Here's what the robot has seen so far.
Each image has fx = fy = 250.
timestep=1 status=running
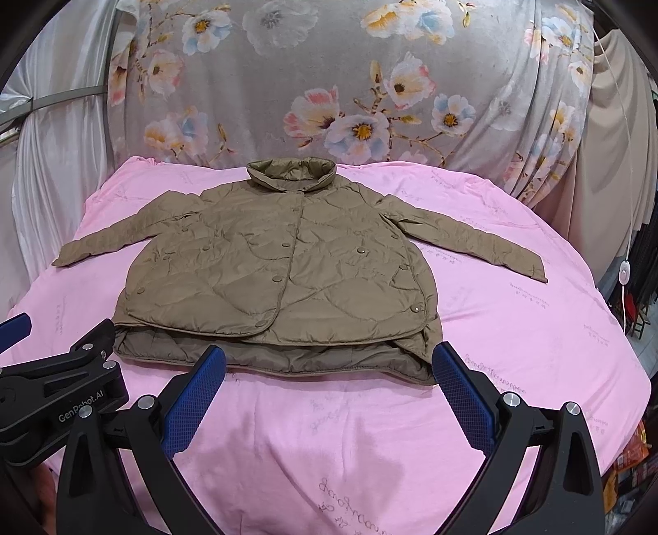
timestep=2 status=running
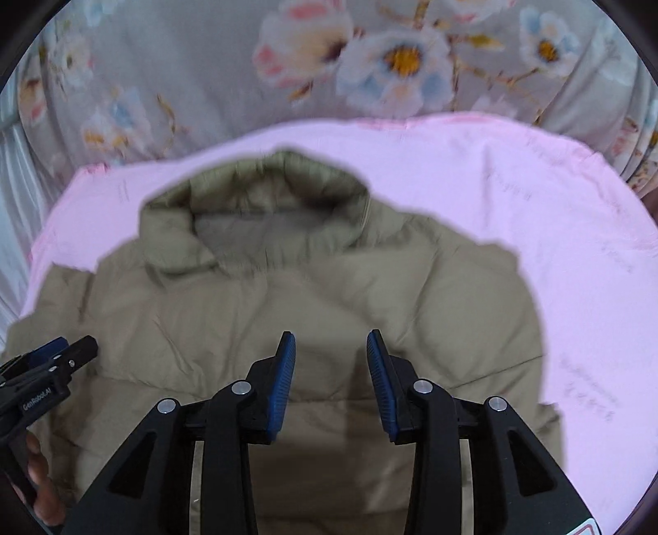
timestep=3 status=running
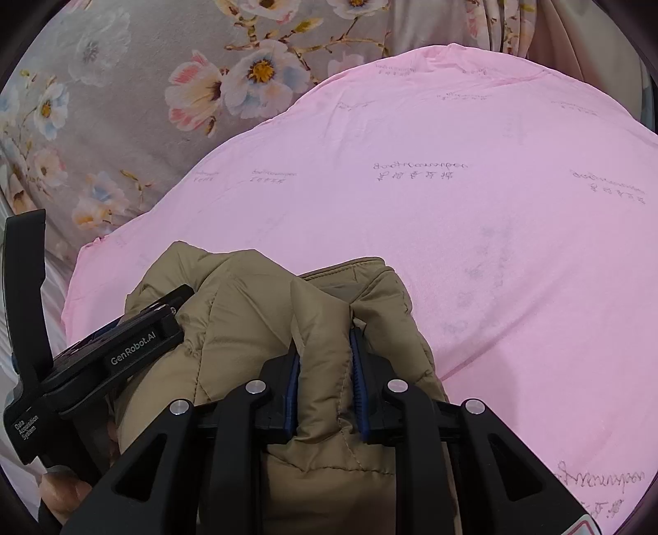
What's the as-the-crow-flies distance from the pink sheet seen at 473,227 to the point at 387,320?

approx. 10.1 centimetres

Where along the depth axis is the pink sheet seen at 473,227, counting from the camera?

approx. 15.7 centimetres

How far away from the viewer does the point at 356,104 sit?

approx. 40.8 centimetres

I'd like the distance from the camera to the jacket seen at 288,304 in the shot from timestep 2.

approx. 16.1 centimetres

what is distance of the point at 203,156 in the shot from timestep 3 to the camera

approx. 59.9 centimetres

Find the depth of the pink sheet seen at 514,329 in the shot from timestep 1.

approx. 32.0 centimetres

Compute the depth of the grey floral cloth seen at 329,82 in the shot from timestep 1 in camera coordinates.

approx. 60.8 centimetres

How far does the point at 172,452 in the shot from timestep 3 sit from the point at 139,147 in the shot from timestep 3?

approx. 75.7 centimetres

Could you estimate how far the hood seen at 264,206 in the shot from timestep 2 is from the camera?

approx. 26.7 centimetres

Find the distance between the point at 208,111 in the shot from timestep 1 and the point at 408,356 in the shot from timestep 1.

approx. 87.4 centimetres

